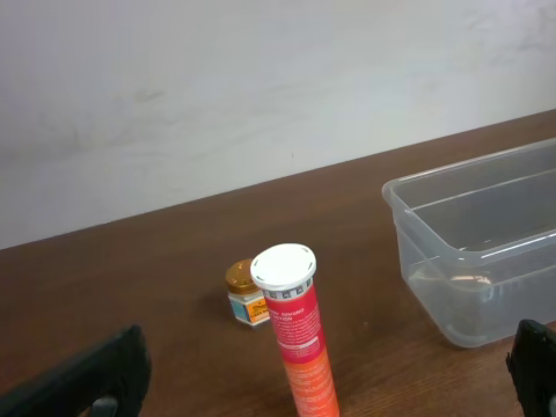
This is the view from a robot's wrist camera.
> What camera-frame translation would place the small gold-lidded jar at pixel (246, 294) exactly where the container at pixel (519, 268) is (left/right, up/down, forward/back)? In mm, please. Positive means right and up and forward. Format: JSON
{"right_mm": 198, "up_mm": 37, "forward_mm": -87}
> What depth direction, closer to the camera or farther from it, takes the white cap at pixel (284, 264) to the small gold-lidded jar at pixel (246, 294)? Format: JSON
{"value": "farther"}
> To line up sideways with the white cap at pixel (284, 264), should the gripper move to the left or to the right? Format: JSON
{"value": "left"}
